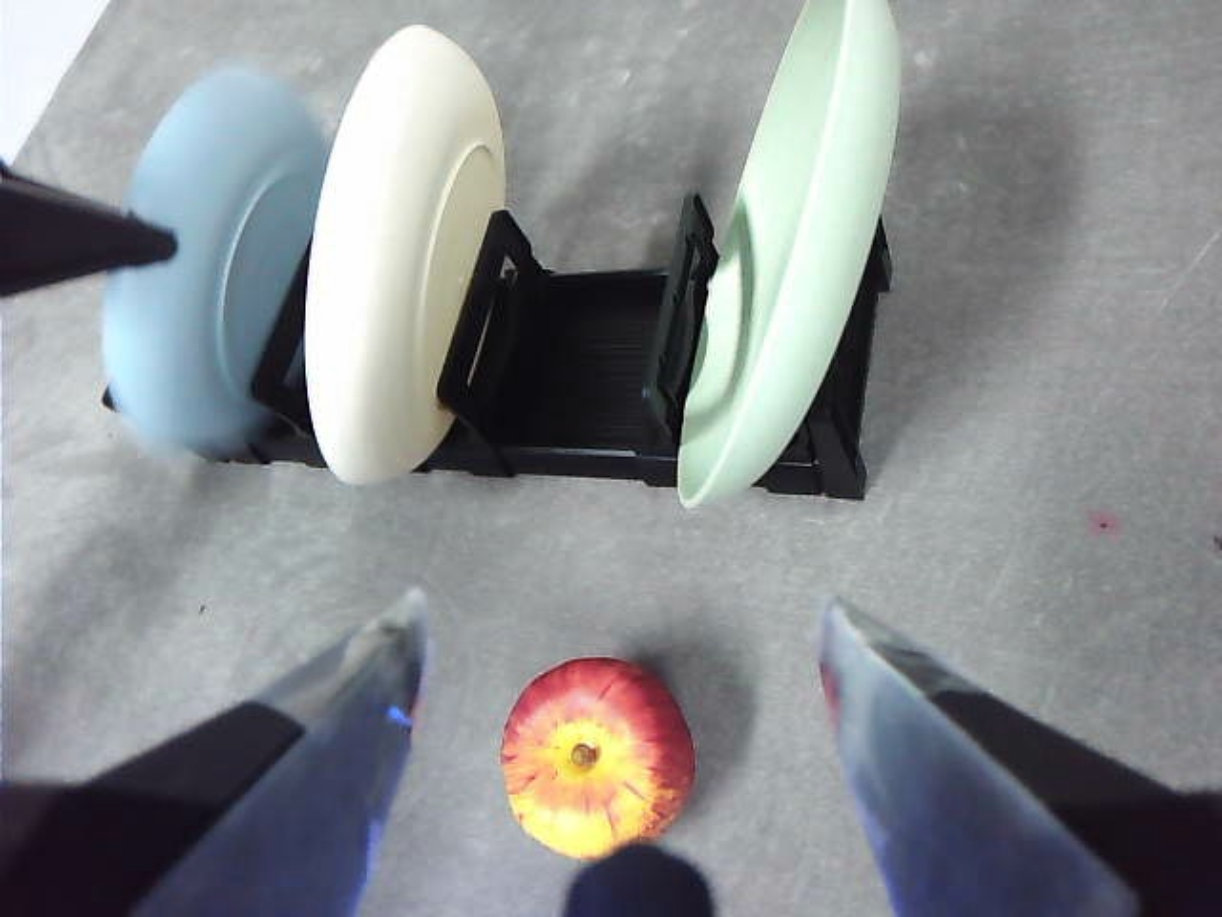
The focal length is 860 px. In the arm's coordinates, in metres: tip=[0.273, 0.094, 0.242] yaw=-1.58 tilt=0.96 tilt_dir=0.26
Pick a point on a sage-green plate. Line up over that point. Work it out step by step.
Sage-green plate: at (808, 205)
Where the gripper would land: (838, 828)
Offset right in the picture: about 0.033 m, ignoring height (the point only appears left of the landing spot because of the viewpoint)
Offset up in the picture: about 0.128 m
Picture right, in the arm's axes = (cos(yaw), sin(yaw)) = (cos(-1.58), sin(-1.58)) = (-0.009, -1.000)
Picture up, in the arm's axes = (-sin(yaw), cos(yaw)) = (1.000, -0.009)
Move = offset right * picture right + offset up * picture up = 0.033 * (-0.009, -1.000) + 0.128 * (1.000, -0.009) = (0.128, -0.034) m
Target = tip + move = (0.273, 0.094) + (0.128, -0.034) = (0.401, 0.060) m
Distance to move = sqrt(0.128^2 + (-0.034)^2) = 0.132 m
Lined up already (within 0.02 m)? 0.132 >= 0.02, so no
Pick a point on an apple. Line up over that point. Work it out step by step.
Apple: at (596, 746)
Where the gripper would land: (838, 828)
Offset right in the picture: about -0.074 m
Offset up in the picture: about 0.022 m
Picture right, in the arm's axes = (cos(yaw), sin(yaw)) = (cos(-1.58), sin(-1.58)) = (-0.009, -1.000)
Picture up, in the arm's axes = (-sin(yaw), cos(yaw)) = (1.000, -0.009)
Move = offset right * picture right + offset up * picture up = -0.074 * (-0.009, -1.000) + 0.022 * (1.000, -0.009) = (0.023, 0.074) m
Target = tip + move = (0.273, 0.094) + (0.023, 0.074) = (0.296, 0.168) m
Distance to move = sqrt(0.023^2 + 0.074^2) = 0.077 m
Lined up already (within 0.02 m)? 0.077 >= 0.02, so no
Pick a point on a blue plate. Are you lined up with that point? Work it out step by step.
Blue plate: at (231, 167)
Where the gripper would land: (838, 828)
Offset right in the picture: about -0.213 m
Offset up in the picture: about 0.260 m
Picture right, in the arm's axes = (cos(yaw), sin(yaw)) = (cos(-1.58), sin(-1.58)) = (-0.009, -1.000)
Picture up, in the arm's axes = (-sin(yaw), cos(yaw)) = (1.000, -0.009)
Move = offset right * picture right + offset up * picture up = -0.213 * (-0.009, -1.000) + 0.260 * (1.000, -0.009) = (0.262, 0.211) m
Target = tip + move = (0.273, 0.094) + (0.262, 0.211) = (0.535, 0.305) m
Distance to move = sqrt(0.262^2 + 0.211^2) = 0.336 m
Lined up (within 0.02 m)? 0.336 >= 0.02, so no
